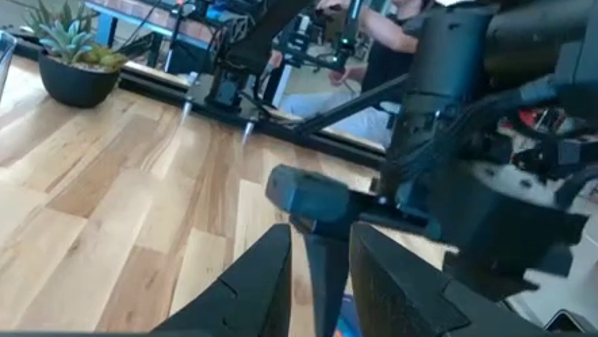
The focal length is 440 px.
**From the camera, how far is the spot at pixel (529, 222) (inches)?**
About 7.8 in.

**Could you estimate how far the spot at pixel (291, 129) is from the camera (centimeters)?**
About 76.8 cm.

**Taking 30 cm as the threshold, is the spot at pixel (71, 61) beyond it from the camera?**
Yep.

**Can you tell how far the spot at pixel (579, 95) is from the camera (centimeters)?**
About 17.6 cm.

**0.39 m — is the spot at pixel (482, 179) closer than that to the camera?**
Yep.

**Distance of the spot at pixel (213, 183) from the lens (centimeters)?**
About 52.9 cm.

